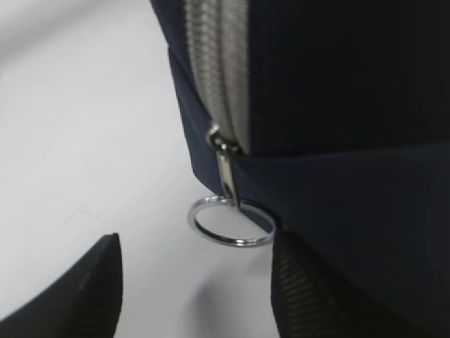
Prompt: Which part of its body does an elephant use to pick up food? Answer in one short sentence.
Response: An elephant uses its trunk to pick up food.

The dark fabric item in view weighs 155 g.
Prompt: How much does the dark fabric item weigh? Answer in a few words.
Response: 155 g

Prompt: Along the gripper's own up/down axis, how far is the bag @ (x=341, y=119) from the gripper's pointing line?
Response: 2.0 inches up

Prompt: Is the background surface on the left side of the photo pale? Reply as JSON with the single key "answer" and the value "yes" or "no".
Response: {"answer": "yes"}

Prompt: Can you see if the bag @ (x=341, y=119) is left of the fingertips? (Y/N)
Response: N

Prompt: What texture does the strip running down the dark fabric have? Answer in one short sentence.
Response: It has a ridged texture made of rows of small grey teeth.

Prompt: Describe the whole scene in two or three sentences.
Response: A dark navy fabric item, which looks like a bag or pouch, sits over a plain whitish surface. A grey zipper runs down to a metal pull with a round ring hanging from it. Two dark gripper fingers reach in from the bottom edge, near the ring.

